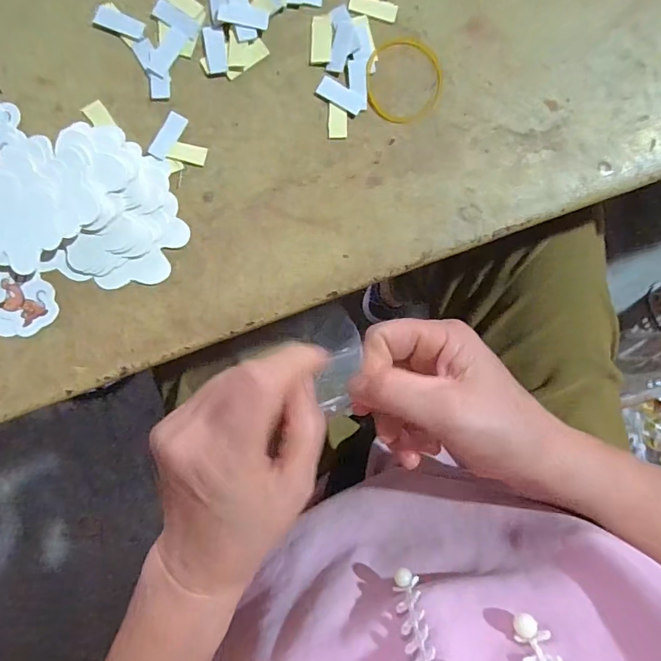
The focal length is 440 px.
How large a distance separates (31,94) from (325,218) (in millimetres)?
185

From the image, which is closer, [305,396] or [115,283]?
[305,396]

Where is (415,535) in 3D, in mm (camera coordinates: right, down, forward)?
(55, 132, 286)

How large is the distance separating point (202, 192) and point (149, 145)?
0.04m

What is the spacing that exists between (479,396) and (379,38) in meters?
0.21

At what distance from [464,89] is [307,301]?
156 millimetres

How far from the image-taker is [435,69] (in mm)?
263

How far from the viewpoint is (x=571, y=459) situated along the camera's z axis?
0.749 feet

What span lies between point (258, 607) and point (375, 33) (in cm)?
35.5

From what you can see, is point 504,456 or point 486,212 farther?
point 486,212

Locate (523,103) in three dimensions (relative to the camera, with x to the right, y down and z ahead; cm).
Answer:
(11.5, -13.5, 26.5)

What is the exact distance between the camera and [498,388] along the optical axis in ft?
0.74

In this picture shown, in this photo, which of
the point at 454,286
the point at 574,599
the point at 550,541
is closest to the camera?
the point at 574,599

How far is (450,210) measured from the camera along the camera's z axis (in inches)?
10.39

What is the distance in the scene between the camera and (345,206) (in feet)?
0.86

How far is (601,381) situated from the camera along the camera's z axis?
0.39 metres

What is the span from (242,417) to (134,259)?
5.09 inches

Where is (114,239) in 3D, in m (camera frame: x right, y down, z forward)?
(-0.124, -0.052, 0.255)

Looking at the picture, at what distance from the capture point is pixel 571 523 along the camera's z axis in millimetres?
243

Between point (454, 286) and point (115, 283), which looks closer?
point (115, 283)

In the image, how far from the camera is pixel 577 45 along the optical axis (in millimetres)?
259

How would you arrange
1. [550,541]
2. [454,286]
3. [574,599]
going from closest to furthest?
[574,599] → [550,541] → [454,286]

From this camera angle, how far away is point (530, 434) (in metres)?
0.22
